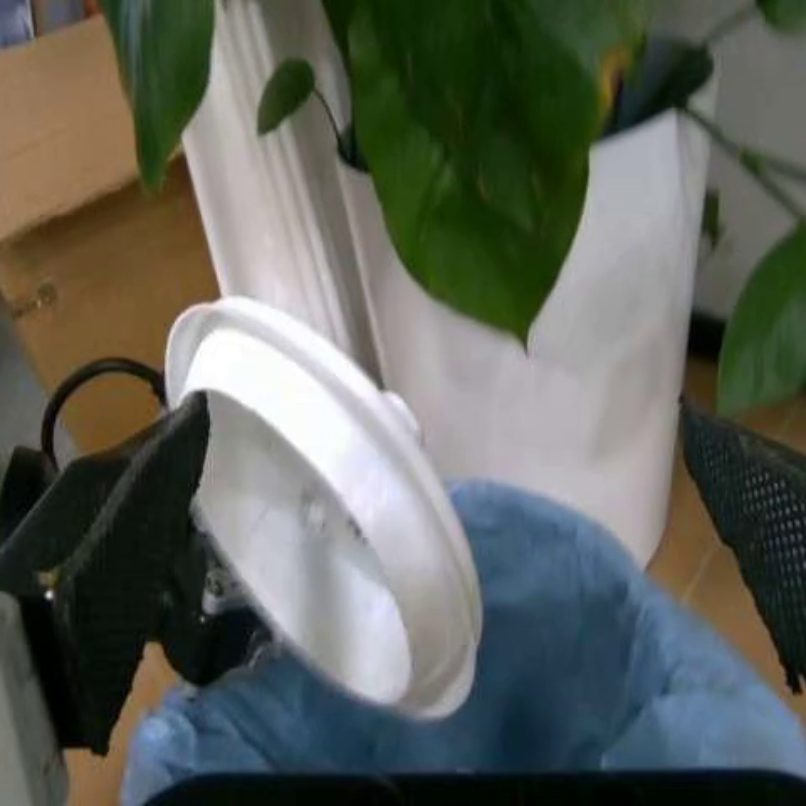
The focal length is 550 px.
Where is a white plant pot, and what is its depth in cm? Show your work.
Location: (566, 418)
Endpoints: (385, 382), (686, 333)
Size in the image = sqrt((686 - 385)^2 + (382 - 333)^2) = 305 px
True size ≈ 31.7 cm
Depth = focal length * true size / size in the image = 550 * 31.7 / 305 = 57.2 cm
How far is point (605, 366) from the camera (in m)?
0.506
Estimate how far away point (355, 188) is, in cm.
54.0
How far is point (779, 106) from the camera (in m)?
0.709
